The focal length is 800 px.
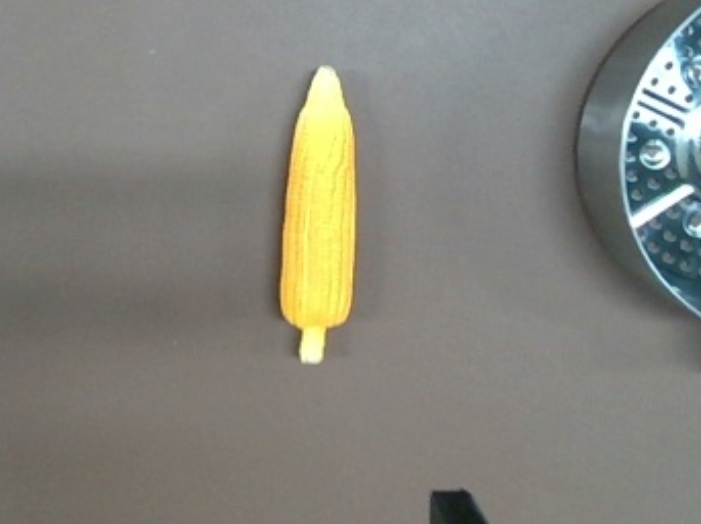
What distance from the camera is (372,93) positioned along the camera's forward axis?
1.832ft

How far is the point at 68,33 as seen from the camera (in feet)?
1.749

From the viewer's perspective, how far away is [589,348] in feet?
2.006

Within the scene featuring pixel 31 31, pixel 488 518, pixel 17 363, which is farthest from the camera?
pixel 488 518

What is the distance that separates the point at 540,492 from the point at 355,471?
0.141 m

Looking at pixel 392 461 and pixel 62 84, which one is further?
pixel 392 461

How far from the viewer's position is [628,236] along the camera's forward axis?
52.6 centimetres

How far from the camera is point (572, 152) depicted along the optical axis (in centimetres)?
57.7

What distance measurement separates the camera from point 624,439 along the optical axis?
62.9cm

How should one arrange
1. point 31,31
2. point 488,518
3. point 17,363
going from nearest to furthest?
1. point 31,31
2. point 17,363
3. point 488,518

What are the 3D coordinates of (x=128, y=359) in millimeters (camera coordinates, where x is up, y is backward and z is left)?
(-74, -590, 169)

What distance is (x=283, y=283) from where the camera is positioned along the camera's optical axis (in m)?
0.554

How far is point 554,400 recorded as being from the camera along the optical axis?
61.9 cm

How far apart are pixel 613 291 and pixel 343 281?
0.202 m

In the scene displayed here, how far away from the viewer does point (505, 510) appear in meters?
0.637

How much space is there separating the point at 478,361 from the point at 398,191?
0.141 m

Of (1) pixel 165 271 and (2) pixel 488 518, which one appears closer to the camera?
(1) pixel 165 271

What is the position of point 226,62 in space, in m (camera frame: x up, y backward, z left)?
(0.141, -0.546, 0.087)

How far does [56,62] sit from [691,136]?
44.9cm

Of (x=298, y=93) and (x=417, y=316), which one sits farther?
(x=417, y=316)

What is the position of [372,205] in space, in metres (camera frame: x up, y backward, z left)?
(0.041, -0.577, -0.014)

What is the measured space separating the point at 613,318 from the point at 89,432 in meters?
0.402

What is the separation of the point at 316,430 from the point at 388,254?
0.481ft
